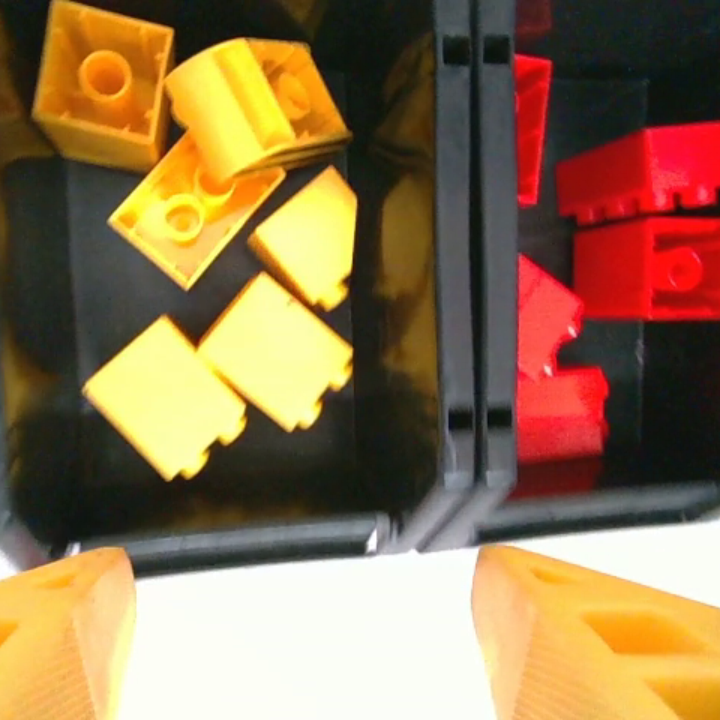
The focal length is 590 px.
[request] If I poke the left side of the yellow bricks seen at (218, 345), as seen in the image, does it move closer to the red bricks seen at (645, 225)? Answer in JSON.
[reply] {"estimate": "yes"}
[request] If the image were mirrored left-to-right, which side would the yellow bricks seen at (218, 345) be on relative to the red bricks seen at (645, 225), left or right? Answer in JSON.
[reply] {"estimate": "right"}
